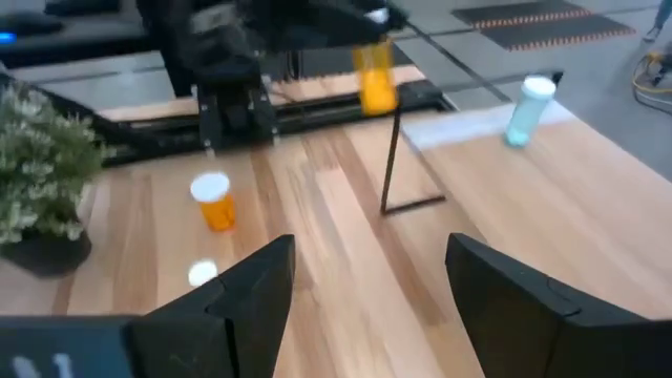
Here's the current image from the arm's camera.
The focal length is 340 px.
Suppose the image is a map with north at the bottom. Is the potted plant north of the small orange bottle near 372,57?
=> yes
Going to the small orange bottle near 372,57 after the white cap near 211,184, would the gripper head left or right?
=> right
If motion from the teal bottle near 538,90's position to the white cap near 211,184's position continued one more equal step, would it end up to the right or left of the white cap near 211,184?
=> left
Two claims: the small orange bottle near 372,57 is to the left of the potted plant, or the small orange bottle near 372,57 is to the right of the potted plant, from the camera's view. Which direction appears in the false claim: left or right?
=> left
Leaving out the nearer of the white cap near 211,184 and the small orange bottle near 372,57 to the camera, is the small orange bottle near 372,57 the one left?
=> no
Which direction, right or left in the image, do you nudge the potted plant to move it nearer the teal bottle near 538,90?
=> right
